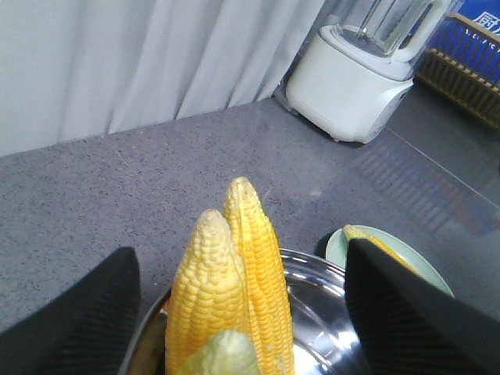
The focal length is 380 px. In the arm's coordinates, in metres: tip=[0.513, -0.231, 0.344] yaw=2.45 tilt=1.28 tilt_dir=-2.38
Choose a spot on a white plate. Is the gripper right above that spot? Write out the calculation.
White plate: at (336, 254)
Going straight down, the gripper lands at: (188, 347)
Offset right in the image ≈ 0.241 m
Offset up in the image ≈ 0.254 m
Image right, in the arm's axes = (cos(yaw), sin(yaw)) = (cos(2.45), sin(2.45)) = (-0.770, 0.638)
Image up, in the arm's axes = (-sin(yaw), cos(yaw)) = (-0.638, -0.770)
Move = offset right × image right + offset up × image up = 0.241 × (-0.770, 0.638) + 0.254 × (-0.638, -0.770) = (-0.348, -0.042) m
Target = tip + move = (0.513, -0.231) + (-0.348, -0.042) = (0.165, -0.273) m
Length of the move = √((-0.348)² + (-0.042)²) = 0.351 m
Lined up (within 0.02 m)? 0.351 ≥ 0.02, so no
